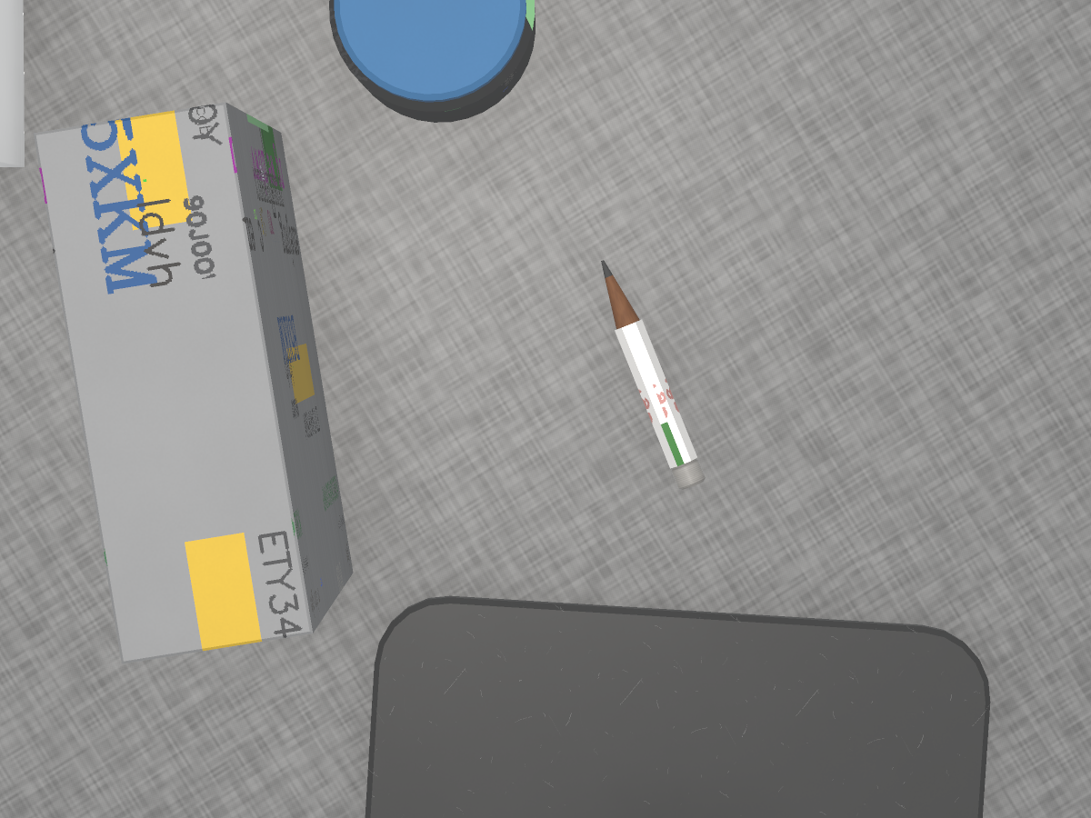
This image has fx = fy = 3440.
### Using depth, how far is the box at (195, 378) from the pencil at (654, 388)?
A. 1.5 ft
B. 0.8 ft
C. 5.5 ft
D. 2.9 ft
B. 0.8 ft

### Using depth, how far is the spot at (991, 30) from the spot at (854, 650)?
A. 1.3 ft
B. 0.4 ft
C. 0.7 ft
C. 0.7 ft

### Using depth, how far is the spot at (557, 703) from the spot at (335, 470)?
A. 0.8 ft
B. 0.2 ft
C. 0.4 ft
C. 0.4 ft

